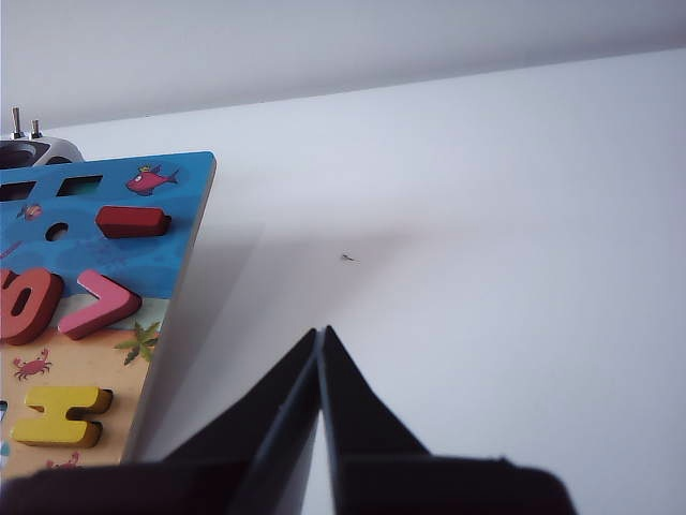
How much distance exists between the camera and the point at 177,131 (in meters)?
0.528

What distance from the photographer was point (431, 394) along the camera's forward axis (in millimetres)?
226

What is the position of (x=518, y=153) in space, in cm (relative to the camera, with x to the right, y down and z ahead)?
(13.3, -8.0, 38.5)

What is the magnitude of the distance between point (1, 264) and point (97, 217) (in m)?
0.062

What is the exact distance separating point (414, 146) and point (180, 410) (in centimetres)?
28.8

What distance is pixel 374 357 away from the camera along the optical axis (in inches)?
9.77

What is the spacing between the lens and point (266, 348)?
10.40 inches

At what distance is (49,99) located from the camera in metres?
0.554

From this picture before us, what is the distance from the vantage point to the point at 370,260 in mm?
311

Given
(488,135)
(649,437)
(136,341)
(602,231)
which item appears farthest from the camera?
(488,135)

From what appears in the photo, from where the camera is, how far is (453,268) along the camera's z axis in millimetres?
293

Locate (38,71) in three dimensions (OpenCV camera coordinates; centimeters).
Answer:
(-34.0, -20.1, 53.3)

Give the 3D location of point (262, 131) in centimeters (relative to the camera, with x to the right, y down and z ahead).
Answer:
(-8.9, -12.7, 49.6)

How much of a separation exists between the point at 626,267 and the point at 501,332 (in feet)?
0.280

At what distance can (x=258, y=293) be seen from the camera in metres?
0.301

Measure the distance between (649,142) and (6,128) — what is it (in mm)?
673

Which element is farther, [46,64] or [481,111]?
[46,64]

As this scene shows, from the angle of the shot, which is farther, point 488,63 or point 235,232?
point 488,63

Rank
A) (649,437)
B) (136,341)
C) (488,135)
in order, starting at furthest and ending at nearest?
(488,135) → (136,341) → (649,437)

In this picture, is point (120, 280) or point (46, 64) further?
point (46, 64)

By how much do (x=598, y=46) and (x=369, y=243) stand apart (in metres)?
0.306

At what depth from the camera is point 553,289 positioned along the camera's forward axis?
268mm

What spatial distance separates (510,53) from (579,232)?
237mm
